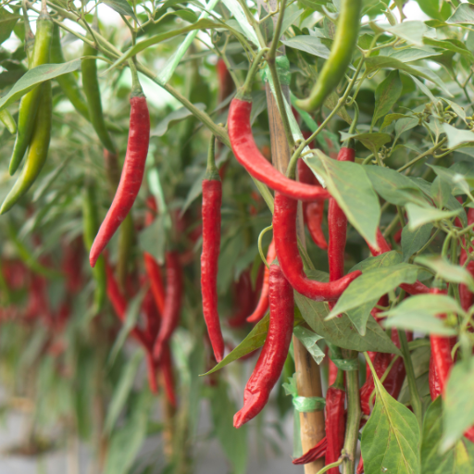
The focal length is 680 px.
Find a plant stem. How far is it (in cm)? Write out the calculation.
Pixel: (411, 378)
Endpoints: (401, 330), (420, 427)
Apparent size = √((420 - 401)² + (427 - 330)²) = 99 px
Physical size ≈ 6.8 cm
Distance = focal length · physical size / apparent size = 680 · 6.8 / 99 = 46.7 cm
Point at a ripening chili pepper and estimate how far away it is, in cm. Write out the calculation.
Pixel: (212, 252)
Endpoints: (212, 137), (218, 361)
Apparent size = √((218 - 212)² + (361 - 137)²) = 224 px
Physical size ≈ 16.2 cm
Distance = focal length · physical size / apparent size = 680 · 16.2 / 224 = 49.2 cm
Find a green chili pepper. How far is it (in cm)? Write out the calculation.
Pixel: (33, 94)
Endpoints: (11, 174), (46, 11)
Apparent size = √((46 - 11)² + (174 - 11)²) = 167 px
Physical size ≈ 11.7 cm
Distance = focal length · physical size / apparent size = 680 · 11.7 / 167 = 47.6 cm
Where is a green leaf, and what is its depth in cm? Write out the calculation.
Pixel: (343, 329)
Endpoints: (294, 299), (399, 353)
Apparent size = √((399 - 294)² + (353 - 299)²) = 118 px
Physical size ≈ 7.6 cm
Distance = focal length · physical size / apparent size = 680 · 7.6 / 118 = 43.8 cm
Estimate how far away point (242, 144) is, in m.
0.419
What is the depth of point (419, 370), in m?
0.522
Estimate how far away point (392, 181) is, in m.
0.396
